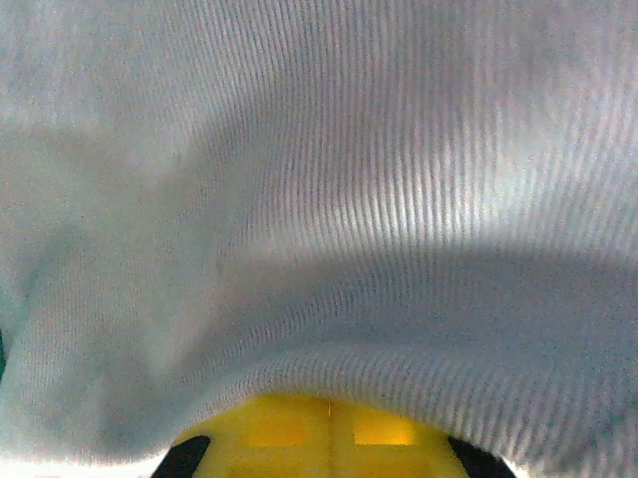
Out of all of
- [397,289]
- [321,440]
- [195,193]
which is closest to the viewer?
[321,440]

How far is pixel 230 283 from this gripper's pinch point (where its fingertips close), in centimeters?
3.6

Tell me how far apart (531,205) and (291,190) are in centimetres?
4.8

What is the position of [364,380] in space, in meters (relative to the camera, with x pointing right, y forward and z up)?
(0.008, 0.071, -0.026)

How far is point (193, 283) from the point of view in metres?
0.11

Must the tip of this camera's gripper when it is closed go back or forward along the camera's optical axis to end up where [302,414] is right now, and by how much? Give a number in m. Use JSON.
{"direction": "back", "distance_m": 0.022}

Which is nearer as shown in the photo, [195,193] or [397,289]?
[397,289]

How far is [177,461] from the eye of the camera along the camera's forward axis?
57 millimetres

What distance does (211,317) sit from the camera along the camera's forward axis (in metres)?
0.11

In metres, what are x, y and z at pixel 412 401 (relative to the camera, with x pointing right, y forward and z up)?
(0.016, 0.067, -0.028)

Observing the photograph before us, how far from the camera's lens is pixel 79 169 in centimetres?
11.7

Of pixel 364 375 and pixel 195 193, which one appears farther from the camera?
pixel 195 193

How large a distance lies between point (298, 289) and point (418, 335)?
0.03 metres

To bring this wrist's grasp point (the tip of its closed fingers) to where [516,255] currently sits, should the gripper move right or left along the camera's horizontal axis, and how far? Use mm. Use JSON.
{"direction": "right", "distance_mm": 37}

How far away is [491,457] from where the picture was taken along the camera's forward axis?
0.06 meters

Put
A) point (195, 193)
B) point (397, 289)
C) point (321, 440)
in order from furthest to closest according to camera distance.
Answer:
1. point (195, 193)
2. point (397, 289)
3. point (321, 440)

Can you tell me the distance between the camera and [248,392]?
0.08 m

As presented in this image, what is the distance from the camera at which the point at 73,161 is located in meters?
0.12

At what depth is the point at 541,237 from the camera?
0.243 ft

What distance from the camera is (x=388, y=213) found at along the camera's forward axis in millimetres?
78

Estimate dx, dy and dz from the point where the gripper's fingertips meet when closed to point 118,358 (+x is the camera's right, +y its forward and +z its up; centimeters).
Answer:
(-7.3, 4.1, -0.5)

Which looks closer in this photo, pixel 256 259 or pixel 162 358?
pixel 256 259

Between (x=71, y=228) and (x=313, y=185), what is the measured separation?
93 millimetres

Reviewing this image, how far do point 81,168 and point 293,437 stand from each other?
100 millimetres

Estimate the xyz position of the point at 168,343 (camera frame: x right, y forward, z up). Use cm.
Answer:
(-4.8, 12.1, -3.2)

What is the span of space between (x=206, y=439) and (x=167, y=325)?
6.5 centimetres

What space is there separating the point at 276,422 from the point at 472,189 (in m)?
0.06
